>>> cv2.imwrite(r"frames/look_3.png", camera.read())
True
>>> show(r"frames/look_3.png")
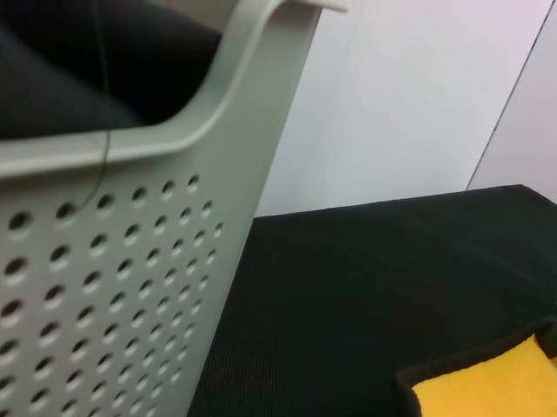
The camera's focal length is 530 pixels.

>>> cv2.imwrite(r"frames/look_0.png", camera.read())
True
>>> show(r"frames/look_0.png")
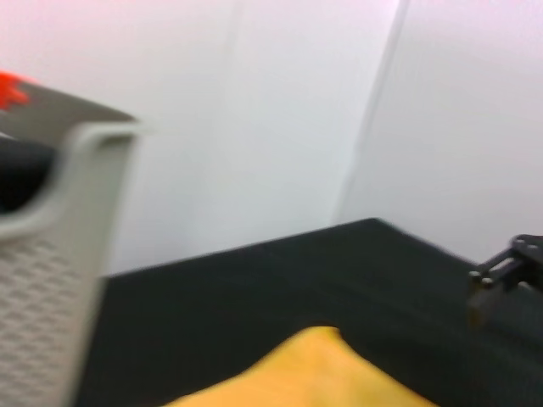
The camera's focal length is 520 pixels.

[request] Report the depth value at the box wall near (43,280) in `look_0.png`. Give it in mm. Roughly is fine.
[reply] 228
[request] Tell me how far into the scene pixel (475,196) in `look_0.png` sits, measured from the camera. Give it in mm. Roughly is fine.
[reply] 818
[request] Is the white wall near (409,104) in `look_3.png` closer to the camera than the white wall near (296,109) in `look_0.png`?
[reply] Yes.
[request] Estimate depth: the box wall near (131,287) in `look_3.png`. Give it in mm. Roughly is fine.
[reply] 142
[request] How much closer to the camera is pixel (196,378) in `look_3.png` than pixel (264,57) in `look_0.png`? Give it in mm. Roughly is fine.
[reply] 435
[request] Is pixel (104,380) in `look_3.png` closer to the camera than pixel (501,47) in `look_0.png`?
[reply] Yes.
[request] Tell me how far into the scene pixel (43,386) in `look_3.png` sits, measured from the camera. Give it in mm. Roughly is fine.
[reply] 129
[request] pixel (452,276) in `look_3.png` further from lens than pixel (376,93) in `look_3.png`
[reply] No.
